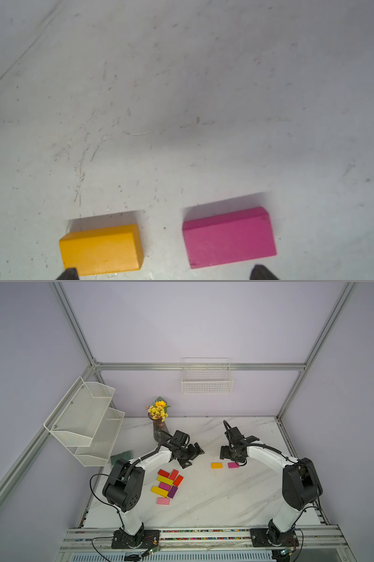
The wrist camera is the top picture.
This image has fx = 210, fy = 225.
- how far is the orange block seen at (102,251) off the gripper centerline, left or right (millimetres)? A rough figure will do. Reply in plain English.
- Measured left/right from the fingertips, the orange block seen at (102,251) sits 47 mm left.
- Robot, is the magenta block seen at (229,239) under 50 mm from your finger tips?
- no
- I need the approach-axis distance from the fingertips to the orange block seen at (102,251). Give it in millimetres. A rough figure will do. Reply in plain English.
- For the fingertips to be even with the orange block seen at (102,251), the arm must advance 49 mm.
